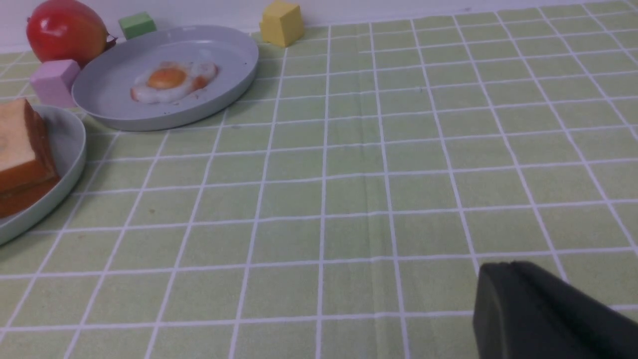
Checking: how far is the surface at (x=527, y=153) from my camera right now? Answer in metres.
Roughly 0.347 metres
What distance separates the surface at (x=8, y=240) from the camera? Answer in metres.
Roughly 0.324 metres
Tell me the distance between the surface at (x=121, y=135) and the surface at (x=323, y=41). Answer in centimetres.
Roughly 24.3 centimetres
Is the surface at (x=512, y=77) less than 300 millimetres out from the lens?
Nope
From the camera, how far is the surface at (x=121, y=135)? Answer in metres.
Roughly 0.417 metres
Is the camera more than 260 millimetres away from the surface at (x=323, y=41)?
Yep
